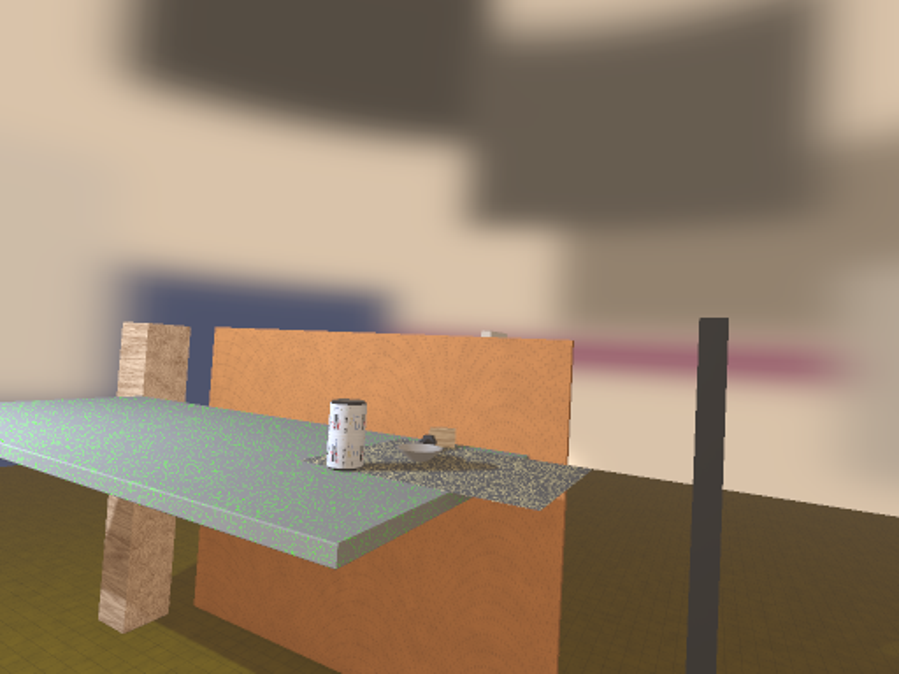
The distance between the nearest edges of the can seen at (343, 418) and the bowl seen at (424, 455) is 9 centimeters.
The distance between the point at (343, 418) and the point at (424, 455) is 19 centimeters.
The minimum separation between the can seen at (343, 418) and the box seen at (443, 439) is 26 centimeters.
